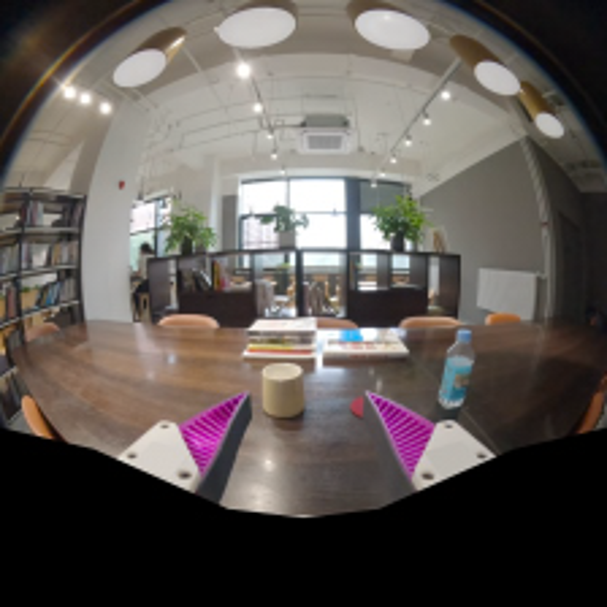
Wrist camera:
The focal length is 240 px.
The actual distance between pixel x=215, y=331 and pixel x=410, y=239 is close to 1.84 meters.
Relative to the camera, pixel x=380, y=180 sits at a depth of 6.18 meters.
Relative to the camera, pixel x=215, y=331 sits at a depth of 1.06 meters.
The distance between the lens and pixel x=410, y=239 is 2.00 meters.
